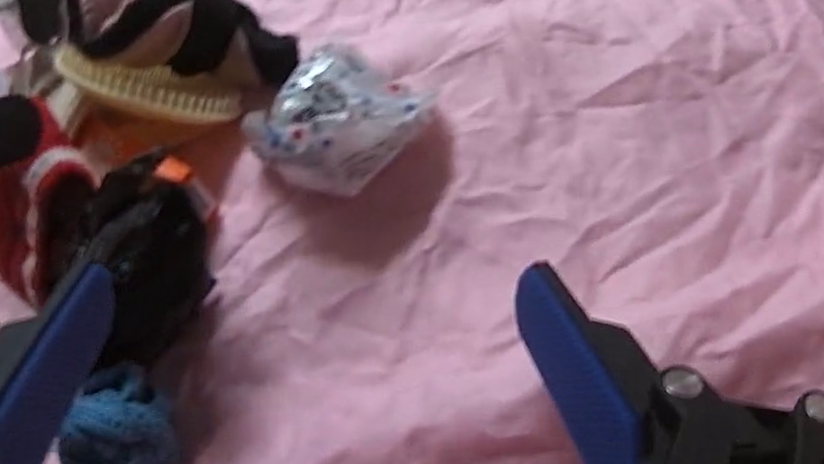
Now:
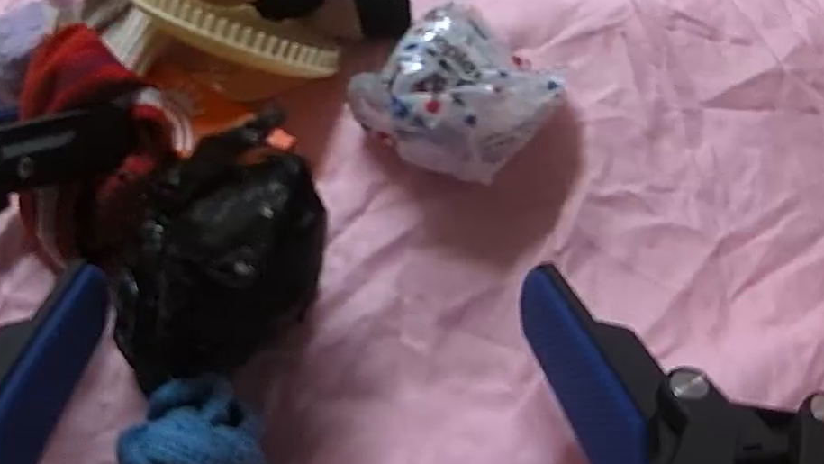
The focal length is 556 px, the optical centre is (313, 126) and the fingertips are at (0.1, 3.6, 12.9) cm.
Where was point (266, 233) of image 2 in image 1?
[143, 245]
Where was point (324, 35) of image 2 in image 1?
[229, 84]
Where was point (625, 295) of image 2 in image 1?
[491, 284]
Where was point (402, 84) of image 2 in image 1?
[282, 118]
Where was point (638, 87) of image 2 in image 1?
[511, 98]
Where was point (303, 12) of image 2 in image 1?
[210, 66]
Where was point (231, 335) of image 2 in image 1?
[140, 332]
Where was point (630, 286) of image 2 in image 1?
[496, 277]
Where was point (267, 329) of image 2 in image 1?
[164, 323]
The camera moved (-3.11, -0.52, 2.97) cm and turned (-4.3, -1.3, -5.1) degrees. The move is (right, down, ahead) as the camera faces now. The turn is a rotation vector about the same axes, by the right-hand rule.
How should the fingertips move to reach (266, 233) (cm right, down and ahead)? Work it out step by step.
In image 1: (143, 245)
Lens distortion: too large to triangulate
Depth by eye ≈ 10.2 cm
Right of the camera = (x − centre x) × depth / focal length = (266 − 313) × 10.2 / 556 = -0.9 cm
Down from the camera = (y − centre y) × depth / focal length = (233 − 126) × 10.2 / 556 = 2.0 cm
Offset = (right, down, depth) − fingertips = (-0.9, 2.0, 10.2) − (0.1, 3.6, 12.9) = (-1.0, -1.6, -2.7) cm
Would closing now pinch that exact spot? no
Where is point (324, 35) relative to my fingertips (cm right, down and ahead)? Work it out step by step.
In image 1: (229, 84)
Lens distortion: small
With the camera's turn undone = (229, 84) rotated by (4.3, 1.3, 5.1) degrees = (247, 35)
Shift in x = 247 − 324 = -77 px
Pixels from centre = 247 − 313 = -66 px
Depth = (focal length × move right − pixels from centre × move ahead) / shift = (556 × (-3.11) − (-66) × 2.97) / (-77) = (-1729.16 − (-196.02)) / (-77) = -1533.14 / (-77) = 19.9 cm
Right of the camera = (x − centre x) × depth / focal length = (324 − 313) × 19.9 / 556 = 0.4 cm
Down from the camera = (y − centre y) × depth / focal length = (35 − 126) × 19.9 / 556 = -3.3 cm
Offset = (right, down, depth) − fingertips = (0.4, -3.3, 19.9) − (0.1, 3.6, 12.9) = (0.3, -6.9, 7.0) cm
Would closing now pinch that exact spot? no
